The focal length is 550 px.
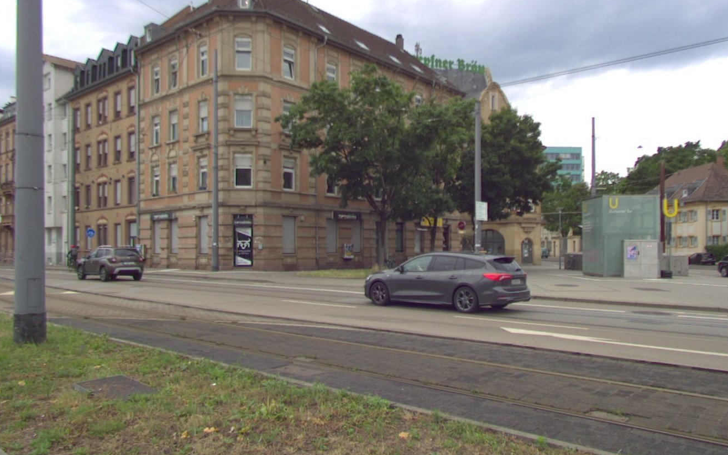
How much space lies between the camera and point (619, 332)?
10.1 m

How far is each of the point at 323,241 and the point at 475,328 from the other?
27768 mm

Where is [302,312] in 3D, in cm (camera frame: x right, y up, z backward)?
(-147, -199, -1322)

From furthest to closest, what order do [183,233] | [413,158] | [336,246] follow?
[336,246]
[183,233]
[413,158]

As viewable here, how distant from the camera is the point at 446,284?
1346 centimetres

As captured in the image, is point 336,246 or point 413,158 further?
point 336,246

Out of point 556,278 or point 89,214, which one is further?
point 89,214

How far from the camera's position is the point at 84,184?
46.5m

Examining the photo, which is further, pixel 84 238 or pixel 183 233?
pixel 84 238

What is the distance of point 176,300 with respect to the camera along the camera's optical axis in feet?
53.8

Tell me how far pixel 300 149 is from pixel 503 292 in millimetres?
20624

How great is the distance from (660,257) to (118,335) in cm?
2520

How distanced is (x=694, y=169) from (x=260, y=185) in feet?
221

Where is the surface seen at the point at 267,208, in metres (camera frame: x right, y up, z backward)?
(-5.91, 1.15, -33.77)

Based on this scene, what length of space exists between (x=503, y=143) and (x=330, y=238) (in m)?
13.5

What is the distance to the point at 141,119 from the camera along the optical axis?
40.4 meters

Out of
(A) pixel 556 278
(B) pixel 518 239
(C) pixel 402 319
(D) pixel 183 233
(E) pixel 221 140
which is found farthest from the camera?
(B) pixel 518 239

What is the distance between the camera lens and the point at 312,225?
120 ft

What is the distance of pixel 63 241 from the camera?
49.1 meters

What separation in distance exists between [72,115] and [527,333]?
4706 centimetres

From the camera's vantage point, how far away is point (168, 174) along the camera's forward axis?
38.0 metres

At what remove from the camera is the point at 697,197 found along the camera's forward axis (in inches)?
2693

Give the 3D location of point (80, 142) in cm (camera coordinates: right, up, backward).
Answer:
(-2405, 702, -4717)
